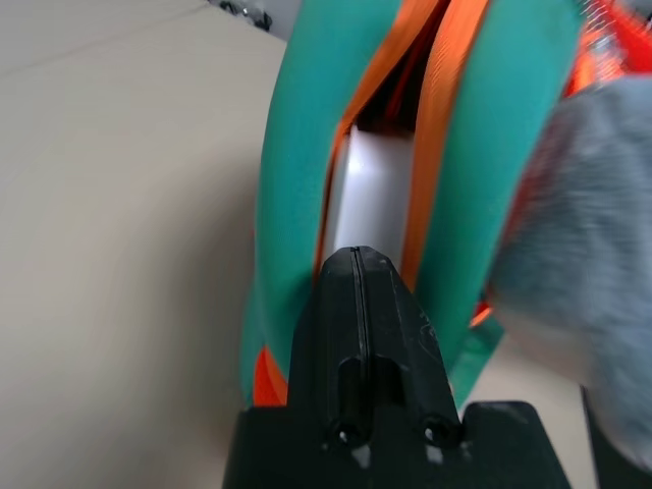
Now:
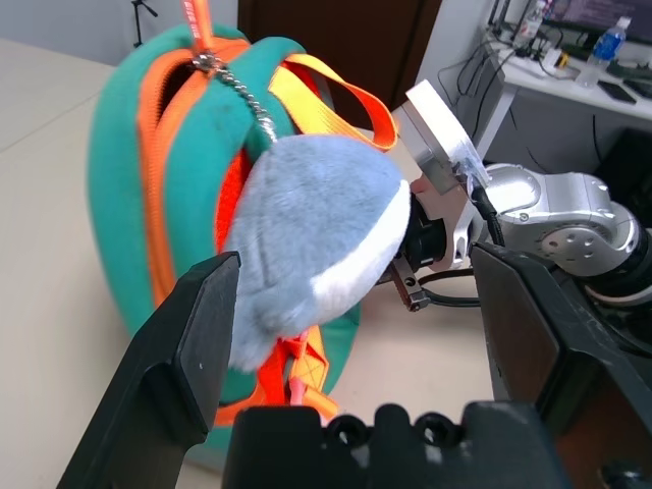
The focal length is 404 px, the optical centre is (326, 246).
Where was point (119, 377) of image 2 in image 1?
on the gripper
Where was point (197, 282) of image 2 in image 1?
on the gripper
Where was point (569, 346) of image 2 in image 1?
on the gripper
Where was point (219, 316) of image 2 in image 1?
on the gripper
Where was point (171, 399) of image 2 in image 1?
on the gripper
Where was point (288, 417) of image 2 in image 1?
on the gripper
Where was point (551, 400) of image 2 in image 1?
on the gripper
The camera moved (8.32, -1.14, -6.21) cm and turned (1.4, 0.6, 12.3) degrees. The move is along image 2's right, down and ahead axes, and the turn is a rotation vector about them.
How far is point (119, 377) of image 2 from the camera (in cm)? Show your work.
Match in image 1: it moves with the camera, so can't triangulate
Depth by eye ≈ 7.4 cm
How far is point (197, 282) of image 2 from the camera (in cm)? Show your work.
Match in image 1: it moves with the camera, so can't triangulate
Depth by eye ≈ 9.9 cm
